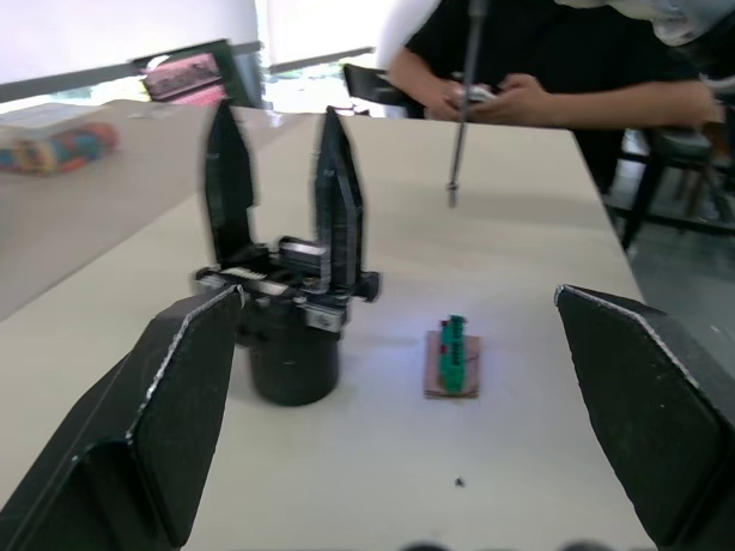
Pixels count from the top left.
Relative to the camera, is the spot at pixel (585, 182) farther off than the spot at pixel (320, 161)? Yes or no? Yes.
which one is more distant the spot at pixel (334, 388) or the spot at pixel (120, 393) The spot at pixel (334, 388).
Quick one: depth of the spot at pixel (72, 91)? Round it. 34 in.
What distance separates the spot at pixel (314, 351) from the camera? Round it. 8 in.
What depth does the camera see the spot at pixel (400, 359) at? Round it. 10 in.
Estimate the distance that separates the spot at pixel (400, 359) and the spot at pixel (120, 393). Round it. 8 in.
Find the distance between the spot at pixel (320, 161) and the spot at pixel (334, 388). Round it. 5 in.
